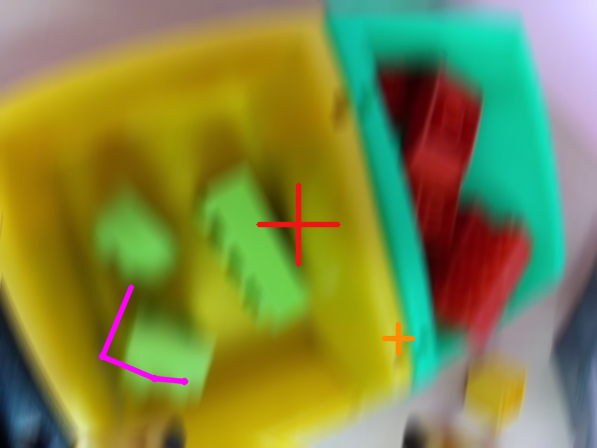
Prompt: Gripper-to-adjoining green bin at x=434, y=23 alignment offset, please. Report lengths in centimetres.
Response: right: 5.6, then up: 10.9

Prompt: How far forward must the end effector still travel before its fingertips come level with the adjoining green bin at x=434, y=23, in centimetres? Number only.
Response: 9.5

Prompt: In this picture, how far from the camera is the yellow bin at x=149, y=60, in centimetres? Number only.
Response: 9.3

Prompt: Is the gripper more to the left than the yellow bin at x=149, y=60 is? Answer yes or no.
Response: no

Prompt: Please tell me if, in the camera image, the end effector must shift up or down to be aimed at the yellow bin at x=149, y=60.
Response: up

